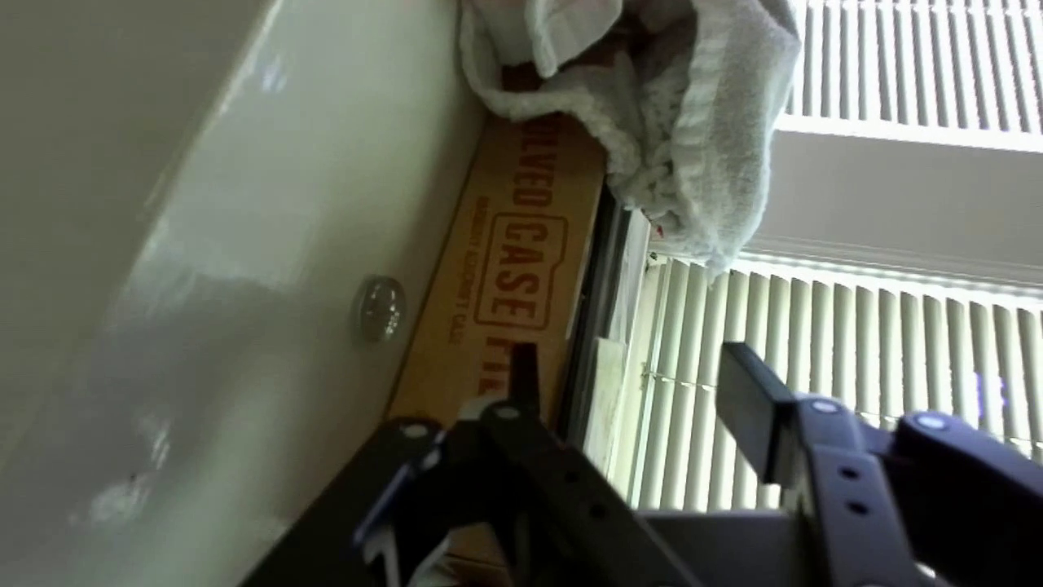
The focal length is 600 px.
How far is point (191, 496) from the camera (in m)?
0.114
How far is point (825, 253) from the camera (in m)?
0.557
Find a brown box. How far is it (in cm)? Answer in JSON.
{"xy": [505, 286], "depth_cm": 21.3}
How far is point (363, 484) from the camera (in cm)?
10.0
